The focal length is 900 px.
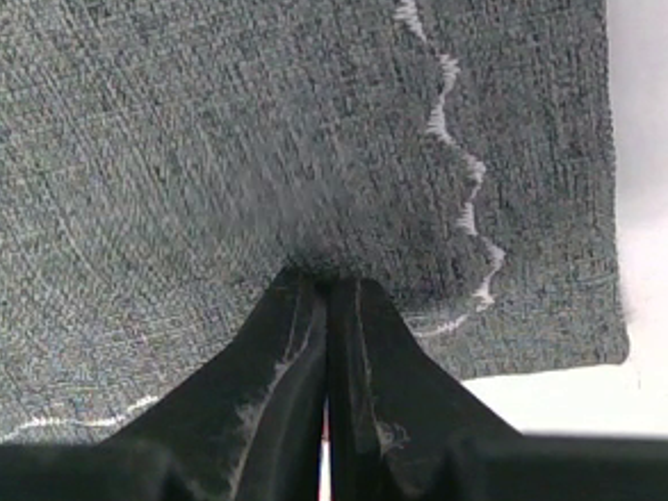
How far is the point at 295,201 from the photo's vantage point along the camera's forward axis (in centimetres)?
13.6

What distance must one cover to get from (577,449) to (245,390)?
6.3 cm

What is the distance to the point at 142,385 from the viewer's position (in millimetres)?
162

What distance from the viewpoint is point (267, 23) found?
0.116 m

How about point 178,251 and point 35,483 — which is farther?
point 178,251

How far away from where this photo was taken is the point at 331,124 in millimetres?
127

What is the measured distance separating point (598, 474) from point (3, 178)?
0.372 feet

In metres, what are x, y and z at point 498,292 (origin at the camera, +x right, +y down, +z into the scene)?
(0.028, 0.007, 0.152)

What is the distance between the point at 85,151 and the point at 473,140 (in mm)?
56

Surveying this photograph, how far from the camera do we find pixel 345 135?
0.421 ft

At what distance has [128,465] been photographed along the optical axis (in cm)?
3.4

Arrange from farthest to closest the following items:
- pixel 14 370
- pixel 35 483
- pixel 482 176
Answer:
pixel 14 370 → pixel 482 176 → pixel 35 483

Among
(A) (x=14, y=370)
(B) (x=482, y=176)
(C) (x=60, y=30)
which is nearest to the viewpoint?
(C) (x=60, y=30)

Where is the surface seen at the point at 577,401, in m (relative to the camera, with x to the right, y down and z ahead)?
(0.048, 0.029, 0.176)

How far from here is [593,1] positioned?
0.377 feet

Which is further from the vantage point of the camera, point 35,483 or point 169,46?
point 169,46

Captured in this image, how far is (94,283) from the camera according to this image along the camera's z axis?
0.144 m

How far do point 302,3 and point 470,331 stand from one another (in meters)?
0.071

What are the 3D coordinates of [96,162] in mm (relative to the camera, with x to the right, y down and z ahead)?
(-34, -13, 128)

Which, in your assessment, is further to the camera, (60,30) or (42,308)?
(42,308)

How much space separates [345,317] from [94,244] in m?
0.044

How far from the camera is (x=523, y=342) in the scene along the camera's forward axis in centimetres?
16.1
